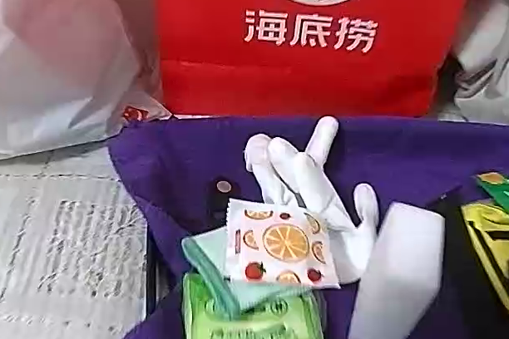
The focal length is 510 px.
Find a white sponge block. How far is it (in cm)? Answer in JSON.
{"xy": [396, 282], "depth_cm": 24.5}
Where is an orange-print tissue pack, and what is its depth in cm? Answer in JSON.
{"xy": [279, 244], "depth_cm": 29.2}
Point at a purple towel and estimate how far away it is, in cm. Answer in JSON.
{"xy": [408, 149], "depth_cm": 40.0}
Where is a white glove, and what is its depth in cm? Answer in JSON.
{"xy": [300, 169], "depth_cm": 31.7}
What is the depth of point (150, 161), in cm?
32.7
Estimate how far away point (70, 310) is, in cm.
29.1
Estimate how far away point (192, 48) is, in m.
0.367
